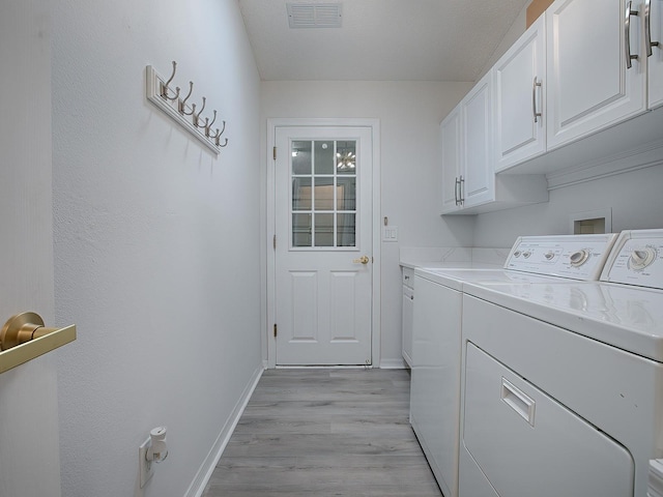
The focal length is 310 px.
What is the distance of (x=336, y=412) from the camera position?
1.90 m

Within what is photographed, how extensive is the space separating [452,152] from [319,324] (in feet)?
5.73

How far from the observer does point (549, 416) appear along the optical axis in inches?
26.2

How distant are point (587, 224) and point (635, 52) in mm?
824

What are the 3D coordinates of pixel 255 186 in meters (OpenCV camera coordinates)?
(-0.60, -0.49, 2.42)

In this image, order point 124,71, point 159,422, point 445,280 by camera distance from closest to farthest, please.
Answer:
point 124,71, point 159,422, point 445,280

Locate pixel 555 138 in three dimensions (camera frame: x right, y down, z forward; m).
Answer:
(0.92, -0.45, 1.26)

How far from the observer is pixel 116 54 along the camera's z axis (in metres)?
0.77

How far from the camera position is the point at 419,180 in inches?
104

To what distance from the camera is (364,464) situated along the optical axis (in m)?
1.47

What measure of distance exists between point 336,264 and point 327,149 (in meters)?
0.99

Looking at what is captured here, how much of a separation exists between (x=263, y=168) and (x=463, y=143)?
1575 millimetres

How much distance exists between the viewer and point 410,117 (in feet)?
8.65

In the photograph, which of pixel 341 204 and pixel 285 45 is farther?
pixel 341 204

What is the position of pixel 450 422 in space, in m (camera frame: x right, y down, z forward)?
(0.46, 0.68, 1.20)

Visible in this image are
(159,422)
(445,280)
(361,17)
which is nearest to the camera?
(159,422)

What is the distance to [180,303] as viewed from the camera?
1109 millimetres

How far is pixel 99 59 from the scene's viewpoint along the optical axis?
0.72m

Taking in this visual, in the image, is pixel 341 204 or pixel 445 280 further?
pixel 341 204

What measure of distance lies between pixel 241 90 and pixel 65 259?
1.73 m

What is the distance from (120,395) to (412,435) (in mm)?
1490

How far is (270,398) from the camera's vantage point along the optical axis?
209 cm

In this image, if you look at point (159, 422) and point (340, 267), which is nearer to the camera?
point (159, 422)
